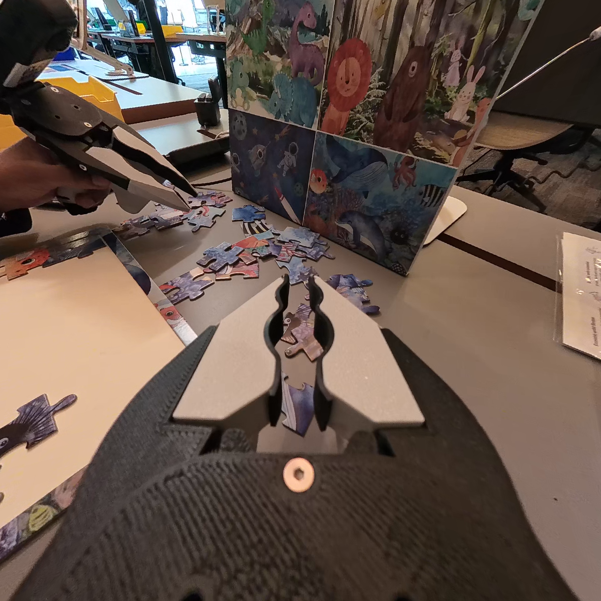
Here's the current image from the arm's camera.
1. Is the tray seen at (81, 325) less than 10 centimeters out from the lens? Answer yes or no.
no
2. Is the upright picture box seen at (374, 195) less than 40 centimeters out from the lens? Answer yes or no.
yes
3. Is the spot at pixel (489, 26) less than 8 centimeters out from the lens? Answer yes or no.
no
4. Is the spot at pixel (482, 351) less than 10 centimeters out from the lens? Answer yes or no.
no
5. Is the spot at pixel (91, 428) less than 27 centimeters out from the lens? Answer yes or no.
yes
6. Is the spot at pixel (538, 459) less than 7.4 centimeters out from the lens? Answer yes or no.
no
